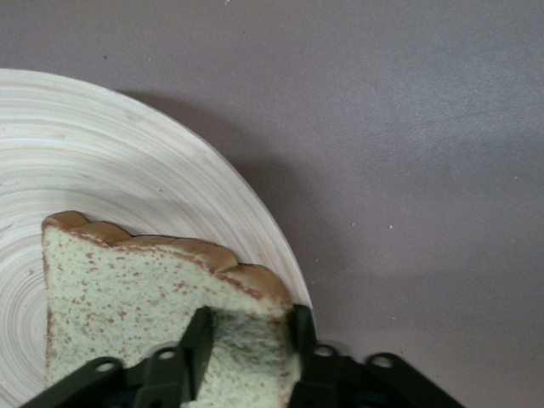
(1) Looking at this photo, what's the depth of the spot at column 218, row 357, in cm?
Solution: 16.0
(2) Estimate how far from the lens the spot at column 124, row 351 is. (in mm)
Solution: 167
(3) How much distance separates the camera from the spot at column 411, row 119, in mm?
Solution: 174
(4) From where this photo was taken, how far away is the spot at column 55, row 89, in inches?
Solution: 5.9
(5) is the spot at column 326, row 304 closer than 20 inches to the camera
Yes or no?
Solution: yes
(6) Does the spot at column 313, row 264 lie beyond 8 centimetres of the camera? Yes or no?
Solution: yes
